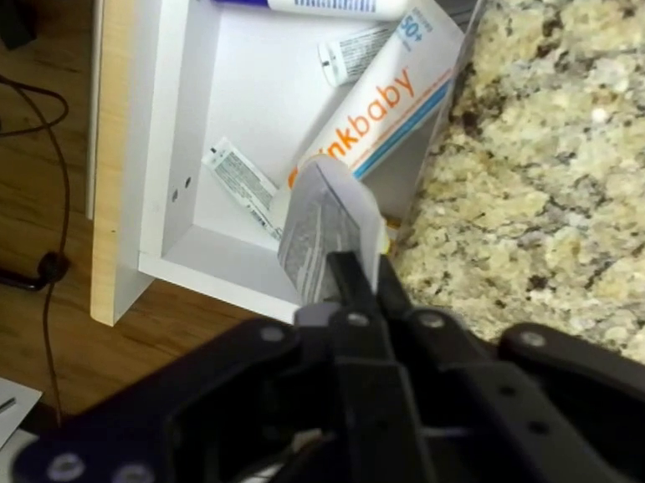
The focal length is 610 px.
- Between the spot at pixel [366, 218] and the spot at pixel [302, 121], how much farther out is the latter?
A. 23.5 cm
B. 16.3 cm
- A
- Is the spot at pixel [397, 261] more than 70 cm from where the picture was taken?
A. Yes
B. No
- B
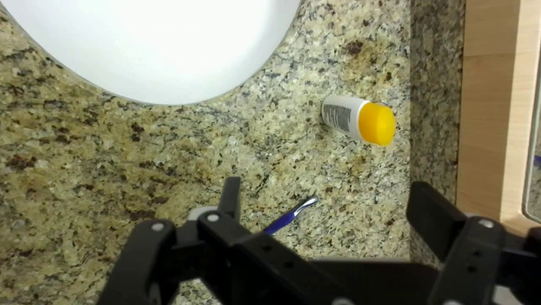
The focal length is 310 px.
- Between the small bottle near [344, 116] and the blue razor near [285, 220], how much farther out is the latter?
A. 1.7 cm
B. 8.2 cm
C. 3.8 cm
- B
- Is the spot at pixel [50, 180] more than 20 cm from where the picture was taken?
A. No
B. Yes
- B
